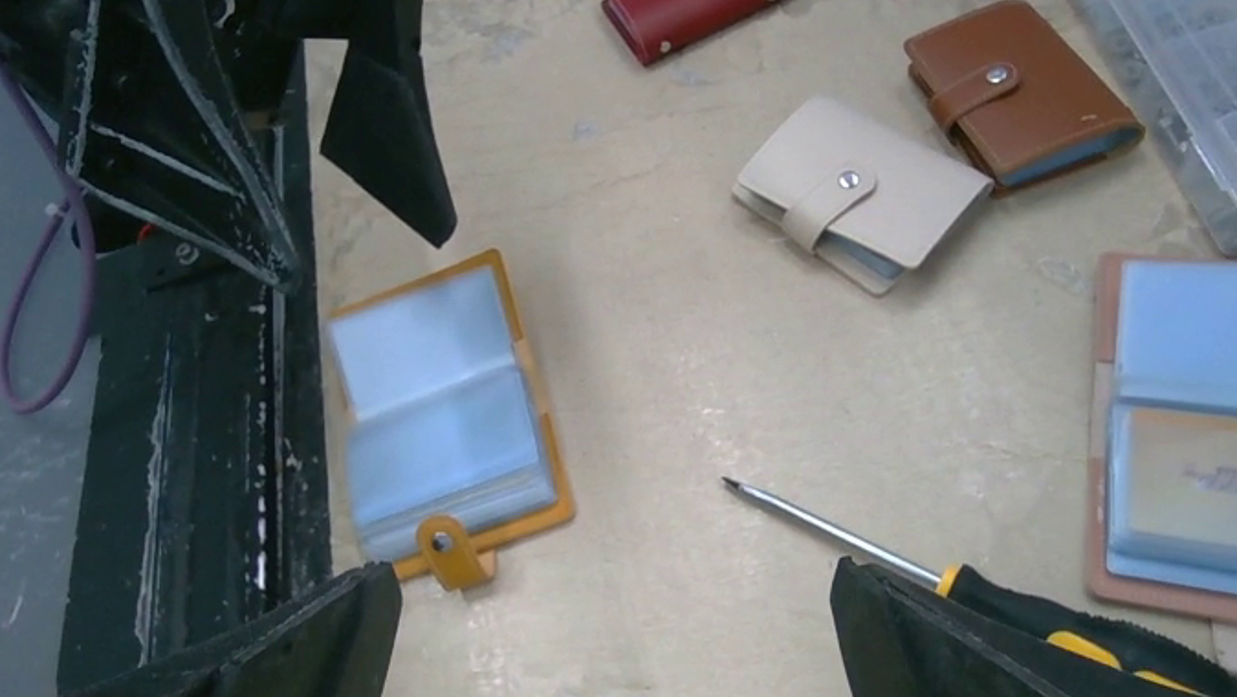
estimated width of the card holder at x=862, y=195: 7.1 cm
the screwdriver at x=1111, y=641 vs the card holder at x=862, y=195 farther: the card holder
